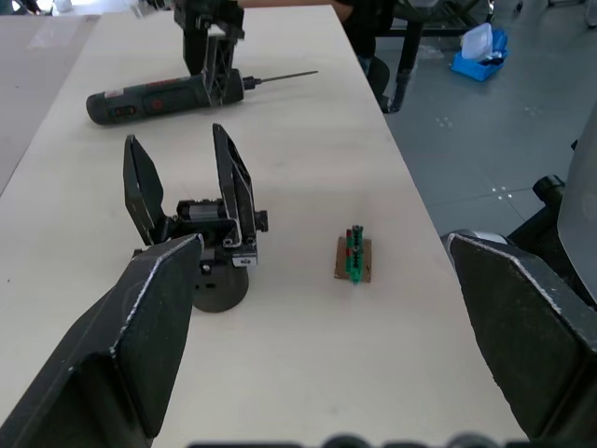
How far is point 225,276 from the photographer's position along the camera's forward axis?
9.10 inches

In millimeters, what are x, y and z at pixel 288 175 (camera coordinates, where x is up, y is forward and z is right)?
(46, 354, -9)

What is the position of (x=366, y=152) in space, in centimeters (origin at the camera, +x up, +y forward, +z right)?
(7.2, 37.5, 7.0)

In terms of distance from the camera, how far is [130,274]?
7.2 cm

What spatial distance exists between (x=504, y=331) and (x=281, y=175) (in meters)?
0.291

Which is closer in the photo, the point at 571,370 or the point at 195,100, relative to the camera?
the point at 571,370

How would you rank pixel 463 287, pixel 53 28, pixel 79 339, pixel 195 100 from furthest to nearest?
pixel 53 28
pixel 195 100
pixel 463 287
pixel 79 339

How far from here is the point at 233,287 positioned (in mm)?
248

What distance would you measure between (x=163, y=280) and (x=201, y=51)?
0.357m

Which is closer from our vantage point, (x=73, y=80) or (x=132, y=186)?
(x=132, y=186)

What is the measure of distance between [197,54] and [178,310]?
0.357m

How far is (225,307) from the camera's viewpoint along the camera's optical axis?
10.22 inches

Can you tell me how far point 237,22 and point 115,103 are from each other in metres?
0.152

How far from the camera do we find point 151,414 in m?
0.067

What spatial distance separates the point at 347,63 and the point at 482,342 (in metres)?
0.484

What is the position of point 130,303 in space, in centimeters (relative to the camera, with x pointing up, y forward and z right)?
(-1.4, 6.5, -3.0)

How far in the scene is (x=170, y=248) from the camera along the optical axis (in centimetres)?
8.1

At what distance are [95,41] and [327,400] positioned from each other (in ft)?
1.979

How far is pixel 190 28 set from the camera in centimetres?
34.8

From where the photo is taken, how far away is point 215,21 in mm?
342

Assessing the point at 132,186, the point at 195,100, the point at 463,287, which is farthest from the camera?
the point at 195,100

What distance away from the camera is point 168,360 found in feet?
0.249
